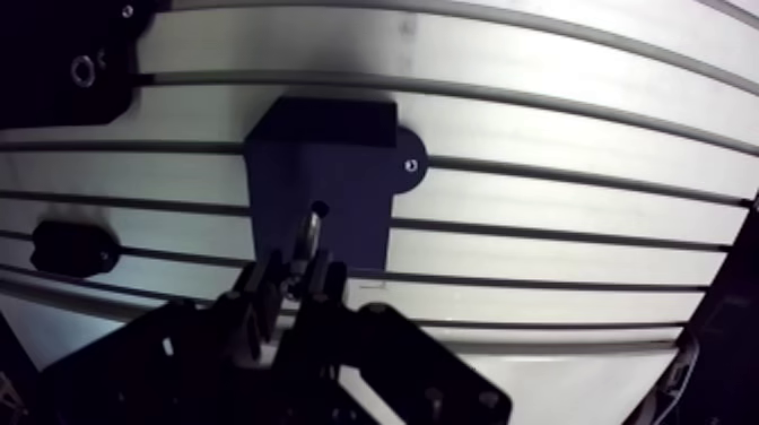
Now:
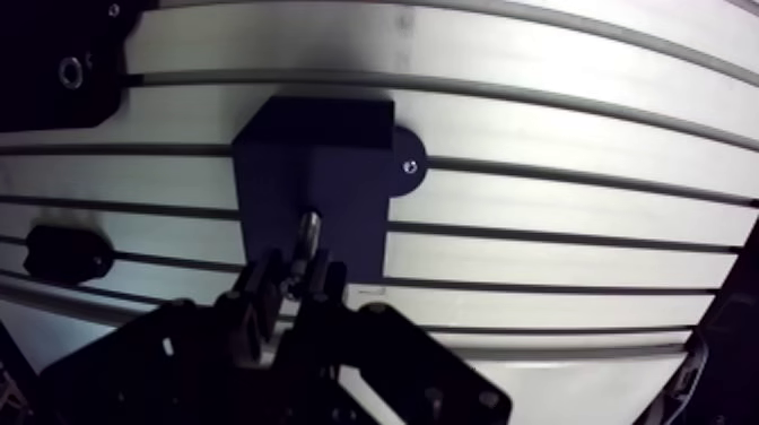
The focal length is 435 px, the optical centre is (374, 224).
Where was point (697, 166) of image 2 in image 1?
[687, 167]
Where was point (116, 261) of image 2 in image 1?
[123, 257]
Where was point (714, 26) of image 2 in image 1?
[703, 32]
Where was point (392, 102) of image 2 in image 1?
[395, 104]
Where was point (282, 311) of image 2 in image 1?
[286, 305]
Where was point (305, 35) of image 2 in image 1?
[313, 39]
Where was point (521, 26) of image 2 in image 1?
[518, 33]
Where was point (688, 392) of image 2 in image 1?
[679, 388]
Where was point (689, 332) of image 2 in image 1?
[680, 329]
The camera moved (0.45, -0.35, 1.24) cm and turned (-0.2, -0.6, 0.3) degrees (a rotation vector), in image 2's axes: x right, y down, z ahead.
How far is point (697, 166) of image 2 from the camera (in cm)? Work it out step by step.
In image 1: (687, 167)
Lens distortion: too large to triangulate
Depth by eye ≈ 25.3 cm
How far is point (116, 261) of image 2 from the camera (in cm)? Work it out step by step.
In image 1: (123, 257)
Lens distortion: too large to triangulate
Depth by eye ≈ 32.8 cm
